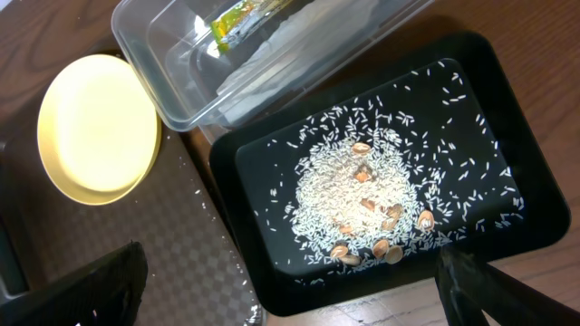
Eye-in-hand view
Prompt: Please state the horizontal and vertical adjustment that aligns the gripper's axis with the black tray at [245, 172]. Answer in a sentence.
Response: Move 5cm left and 8cm down.

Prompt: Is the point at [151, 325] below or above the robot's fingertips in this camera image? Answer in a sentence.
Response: The point at [151, 325] appears below the robot's fingertips in the camera image.

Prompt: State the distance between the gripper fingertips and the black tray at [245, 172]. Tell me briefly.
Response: Something like 24cm.

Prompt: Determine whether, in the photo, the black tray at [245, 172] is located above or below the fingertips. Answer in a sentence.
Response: The black tray at [245, 172] appears above the fingertips in the photo.

